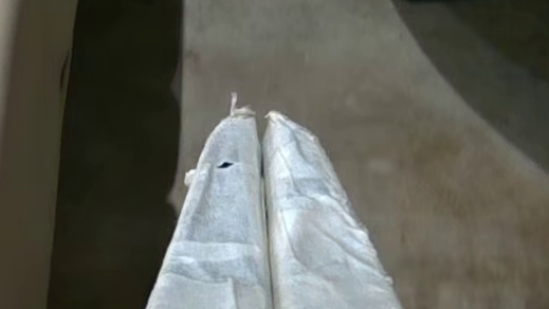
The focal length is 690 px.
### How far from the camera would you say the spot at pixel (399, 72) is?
About 91.3 cm.

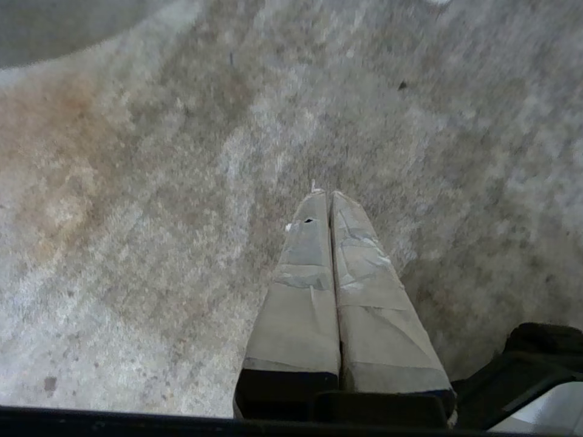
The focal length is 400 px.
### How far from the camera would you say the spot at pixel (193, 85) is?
About 57.4 cm.

